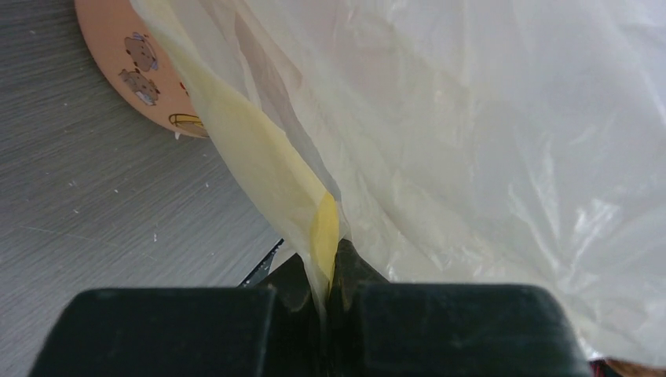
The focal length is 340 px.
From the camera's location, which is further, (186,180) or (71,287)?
(186,180)

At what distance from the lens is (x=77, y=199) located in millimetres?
274

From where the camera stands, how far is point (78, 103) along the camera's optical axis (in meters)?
0.27

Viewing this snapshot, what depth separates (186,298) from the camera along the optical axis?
0.03 m

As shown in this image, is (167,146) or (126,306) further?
(167,146)

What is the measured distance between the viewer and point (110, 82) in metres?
0.28

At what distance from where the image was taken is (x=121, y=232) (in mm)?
303

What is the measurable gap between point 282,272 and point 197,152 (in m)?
0.32

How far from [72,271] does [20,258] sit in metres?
0.04

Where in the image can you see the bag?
[487, 141]

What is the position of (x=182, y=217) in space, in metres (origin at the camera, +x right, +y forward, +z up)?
(-0.157, 0.354, -0.028)

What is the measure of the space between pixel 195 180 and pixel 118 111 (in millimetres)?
99

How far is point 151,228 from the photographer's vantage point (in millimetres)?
326

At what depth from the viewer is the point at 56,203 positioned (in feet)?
0.86

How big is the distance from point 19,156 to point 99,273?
4.30 inches

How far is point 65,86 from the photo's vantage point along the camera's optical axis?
26.6 cm

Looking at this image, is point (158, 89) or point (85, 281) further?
point (85, 281)

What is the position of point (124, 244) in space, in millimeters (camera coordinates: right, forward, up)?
(-189, 305, -49)
